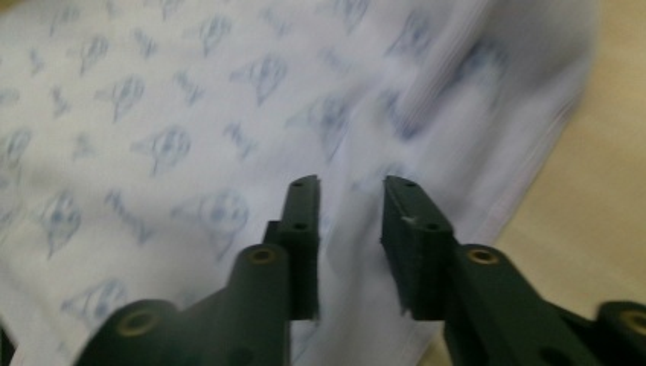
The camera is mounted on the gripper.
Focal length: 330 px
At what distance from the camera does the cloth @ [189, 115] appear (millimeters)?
Roughly 177 mm from the viewpoint.

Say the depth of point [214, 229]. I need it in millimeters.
I'd say 139 mm.

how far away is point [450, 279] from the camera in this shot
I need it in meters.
Around 0.074 m.

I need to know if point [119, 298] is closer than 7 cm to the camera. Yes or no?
no

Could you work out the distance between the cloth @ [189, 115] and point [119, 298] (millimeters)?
The distance is about 95 mm.

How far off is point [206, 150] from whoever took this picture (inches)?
That's 6.5 in.

